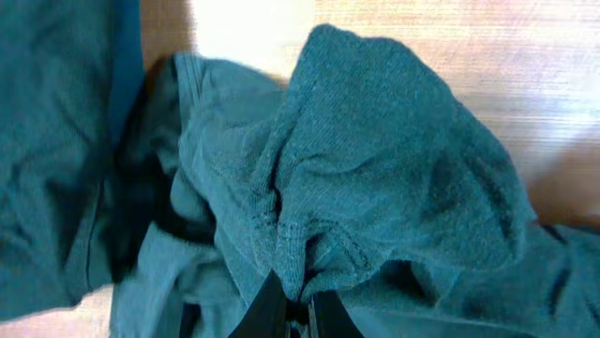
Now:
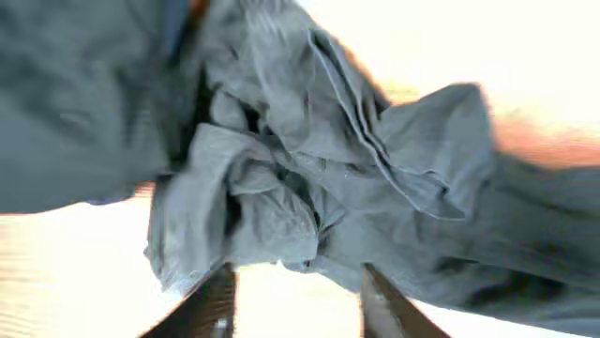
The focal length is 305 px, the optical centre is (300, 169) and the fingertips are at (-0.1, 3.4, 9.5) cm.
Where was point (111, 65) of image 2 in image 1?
[45, 176]
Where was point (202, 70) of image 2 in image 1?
[153, 152]
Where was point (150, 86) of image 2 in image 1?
[91, 191]
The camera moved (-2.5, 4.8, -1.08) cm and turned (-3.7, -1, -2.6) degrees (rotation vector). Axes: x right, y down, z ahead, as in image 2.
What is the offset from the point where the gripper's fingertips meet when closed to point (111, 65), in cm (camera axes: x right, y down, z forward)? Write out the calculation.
Same point in image 1: (45, 176)
Lens distortion: small
With the camera's turn undone = (45, 176) rotated by (3.7, 1, 2.6) degrees = (54, 145)
Disparity in y = 145 - 65 = 80 px
Pixels from centre = 145 - 169 = -24 px
Depth = (focal length × move down - pixels from centre × move ahead) / disparity = (305 × 4.8 - (-24) × (-1.08)) / 80 = (1464 - 25.92) / 80 = 1438.08 / 80 = 18.0 cm
Right of the camera = (x - centre x) × depth / focal length = (111 - 300) × 18.0 / 305 = -11.2 cm
Down from the camera = (y - centre y) × depth / focal length = (65 - 169) × 18.0 / 305 = -6.1 cm
Offset = (right, down, depth) - fingertips = (-11.2, -6.1, 18.0) - (-0.1, 3.4, 9.5) = (-11.1, -9.5, 8.5) cm
Between the fingers? no
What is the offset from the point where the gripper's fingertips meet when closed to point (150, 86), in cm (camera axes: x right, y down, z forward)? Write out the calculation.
Same point in image 1: (91, 191)
Lens distortion: small
With the camera's turn undone = (91, 191) rotated by (3.7, 1, 2.6) degrees = (99, 162)
Disparity in y = 162 - 86 = 76 px
Pixels from centre = 162 - 169 = -7 px
Depth = (focal length × move down - pixels from centre × move ahead) / disparity = (305 × 4.8 - (-7) × (-1.08)) / 76 = (1464 - 7.56) / 76 = 1456.44 / 76 = 19.2 cm
Right of the camera = (x - centre x) × depth / focal length = (150 - 300) × 19.2 / 305 = -9.4 cm
Down from the camera = (y - centre y) × depth / focal length = (86 - 169) × 19.2 / 305 = -5.2 cm
Offset = (right, down, depth) - fingertips = (-9.4, -5.2, 19.2) - (-0.1, 3.4, 9.5) = (-9.3, -8.6, 9.7) cm
Between the fingers? no
